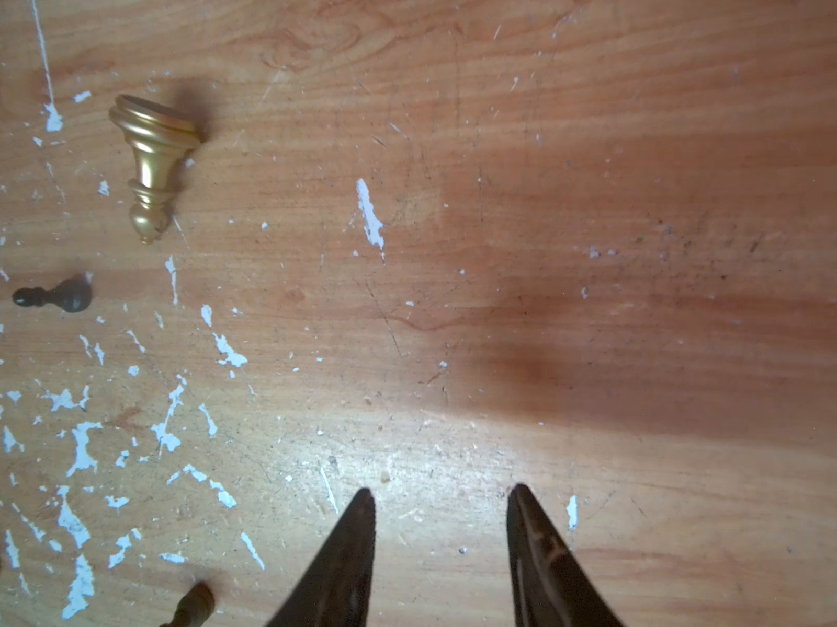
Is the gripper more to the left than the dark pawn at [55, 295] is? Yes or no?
No.

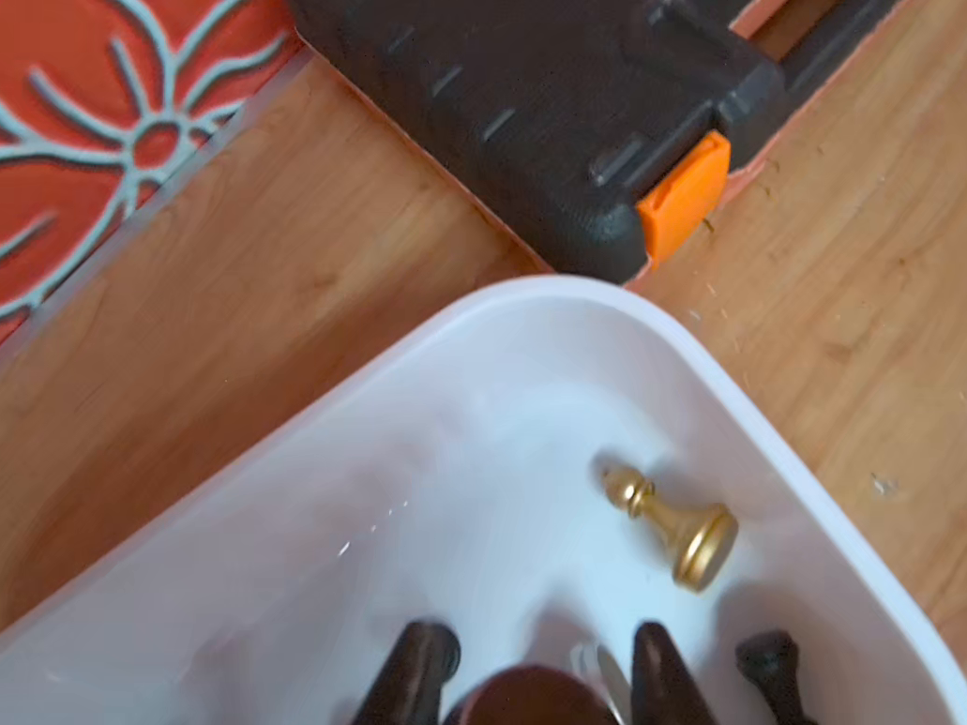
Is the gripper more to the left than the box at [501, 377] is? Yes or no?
No.

